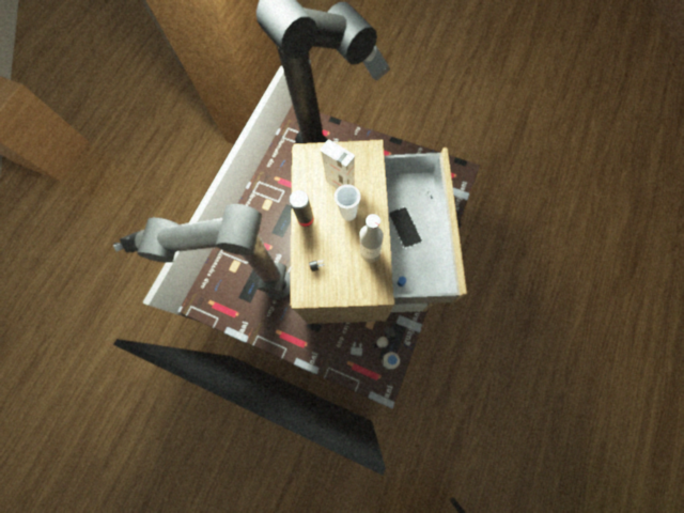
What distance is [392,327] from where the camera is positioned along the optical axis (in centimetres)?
128.4

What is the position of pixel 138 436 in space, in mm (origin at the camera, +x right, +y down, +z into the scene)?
(-1126, 996, 2033)

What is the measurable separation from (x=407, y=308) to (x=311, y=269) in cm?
40.3

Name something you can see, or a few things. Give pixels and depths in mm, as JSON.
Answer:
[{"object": "bottle", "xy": [371, 239], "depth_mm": 899}, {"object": "box", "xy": [338, 166], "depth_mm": 987}, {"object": "can", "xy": [301, 208], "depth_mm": 974}, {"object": "phone", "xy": [405, 228], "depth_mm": 1232}]

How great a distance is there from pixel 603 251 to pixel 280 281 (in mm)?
2059

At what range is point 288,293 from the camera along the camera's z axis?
133.5 centimetres

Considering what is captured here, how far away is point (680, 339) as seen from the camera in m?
2.062

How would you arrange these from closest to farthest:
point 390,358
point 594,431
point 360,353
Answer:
1. point 390,358
2. point 360,353
3. point 594,431

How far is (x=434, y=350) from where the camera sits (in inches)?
82.82

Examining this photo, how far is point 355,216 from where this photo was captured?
1.090m

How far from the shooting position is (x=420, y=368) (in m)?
2.077

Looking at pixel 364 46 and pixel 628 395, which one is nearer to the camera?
pixel 364 46

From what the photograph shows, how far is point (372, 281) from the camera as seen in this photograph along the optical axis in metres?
1.033

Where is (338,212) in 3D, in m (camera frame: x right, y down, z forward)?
(-0.011, -0.133, 1.104)

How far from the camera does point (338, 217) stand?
1098mm

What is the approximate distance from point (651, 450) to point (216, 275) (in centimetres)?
233.4

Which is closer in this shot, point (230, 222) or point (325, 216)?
point (230, 222)

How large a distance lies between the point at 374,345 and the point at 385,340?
4.2 cm
